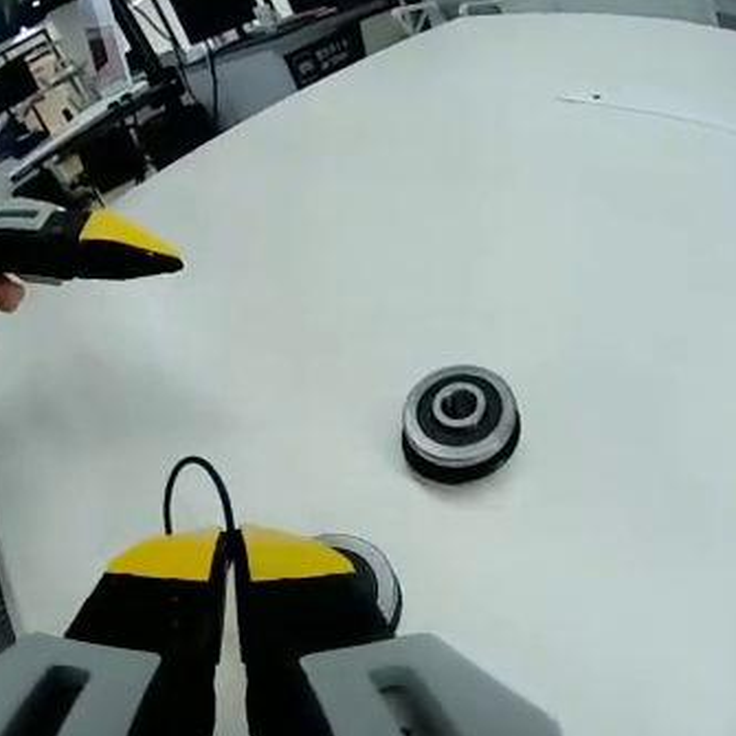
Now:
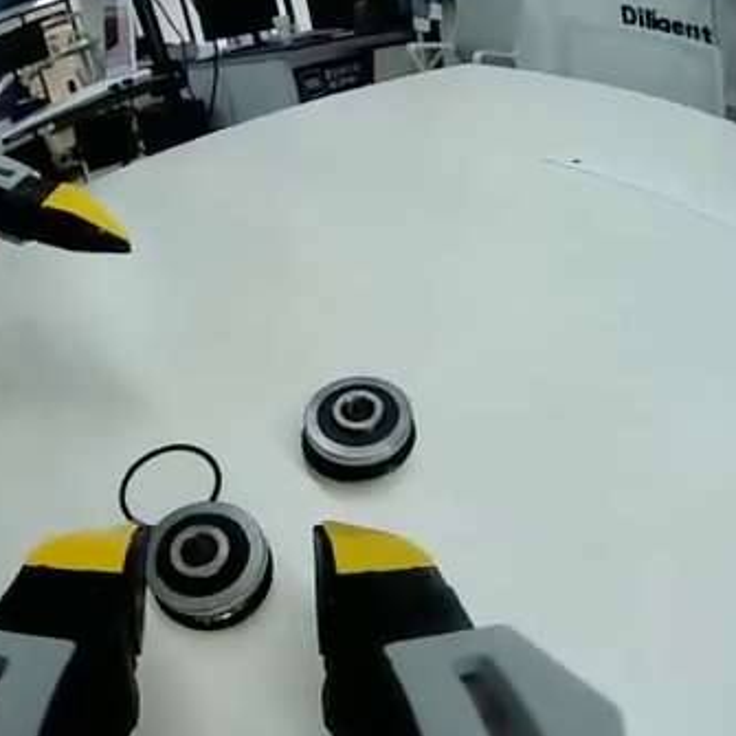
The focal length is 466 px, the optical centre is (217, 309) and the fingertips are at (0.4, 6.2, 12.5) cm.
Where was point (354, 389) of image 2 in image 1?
[452, 382]
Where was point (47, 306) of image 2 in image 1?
[102, 337]
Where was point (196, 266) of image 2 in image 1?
[246, 272]
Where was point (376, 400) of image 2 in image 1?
[477, 392]
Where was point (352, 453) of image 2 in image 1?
[459, 454]
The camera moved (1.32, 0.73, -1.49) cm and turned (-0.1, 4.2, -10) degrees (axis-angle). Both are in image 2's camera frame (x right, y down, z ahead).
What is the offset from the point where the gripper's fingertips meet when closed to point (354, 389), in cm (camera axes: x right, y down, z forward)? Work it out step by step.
Same point in image 1: (452, 382)
Lens distortion: too large to triangulate
Estimated depth ≈ 17.3 cm
Right of the camera ≈ 5.3 cm
Down from the camera ≈ 3.1 cm
Offset = (right, down, depth) - fingertips = (5.3, 3.1, 17.3) - (0.4, 6.2, 12.5) = (4.9, -3.1, 4.8) cm
If I closed now, would that point be between the fingertips? no
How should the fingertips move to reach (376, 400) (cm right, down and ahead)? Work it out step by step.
Same point in image 1: (477, 392)
Lens distortion: too large to triangulate
Estimated depth ≈ 16.3 cm
Right of the camera ≈ 5.9 cm
Down from the camera ≈ 3.4 cm
Offset = (right, down, depth) - fingertips = (5.9, 3.4, 16.3) - (0.4, 6.2, 12.5) = (5.5, -2.8, 3.8) cm
If I closed now, would that point be between the fingertips? no
